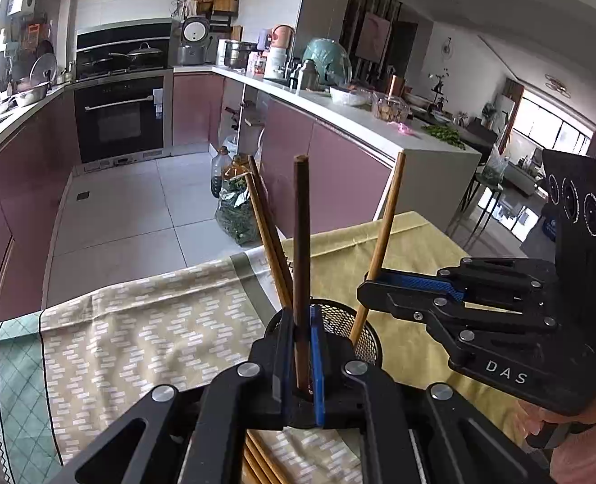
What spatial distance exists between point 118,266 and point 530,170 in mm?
5543

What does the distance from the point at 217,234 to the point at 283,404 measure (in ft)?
5.018

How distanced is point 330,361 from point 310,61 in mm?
1435

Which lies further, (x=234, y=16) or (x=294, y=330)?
(x=234, y=16)

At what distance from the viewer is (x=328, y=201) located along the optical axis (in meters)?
1.041

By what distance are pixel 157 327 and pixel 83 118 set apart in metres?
2.203

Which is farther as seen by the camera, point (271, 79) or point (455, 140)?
point (271, 79)

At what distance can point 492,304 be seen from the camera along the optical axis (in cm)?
13.9

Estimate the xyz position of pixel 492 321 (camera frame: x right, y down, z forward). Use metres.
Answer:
(0.091, 0.037, 0.103)

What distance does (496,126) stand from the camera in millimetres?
5004

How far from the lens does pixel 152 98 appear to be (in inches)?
69.18

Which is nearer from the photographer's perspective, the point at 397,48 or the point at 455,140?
the point at 455,140

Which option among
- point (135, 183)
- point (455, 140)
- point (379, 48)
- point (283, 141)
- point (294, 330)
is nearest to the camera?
point (294, 330)

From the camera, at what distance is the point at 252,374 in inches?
3.06

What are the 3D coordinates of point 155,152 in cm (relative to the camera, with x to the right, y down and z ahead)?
(-122.5, -76.7, 207.3)

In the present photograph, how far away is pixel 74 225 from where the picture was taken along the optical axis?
1.336m

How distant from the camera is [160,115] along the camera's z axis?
189.4 cm

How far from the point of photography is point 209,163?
2.174 metres

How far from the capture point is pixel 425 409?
0.210 feet

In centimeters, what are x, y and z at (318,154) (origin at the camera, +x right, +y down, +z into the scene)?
(7.7, -33.5, 102.2)

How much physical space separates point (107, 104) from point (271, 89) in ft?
4.706

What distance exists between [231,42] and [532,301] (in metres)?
2.209

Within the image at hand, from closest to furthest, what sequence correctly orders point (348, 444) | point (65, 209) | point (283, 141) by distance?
point (348, 444) → point (283, 141) → point (65, 209)
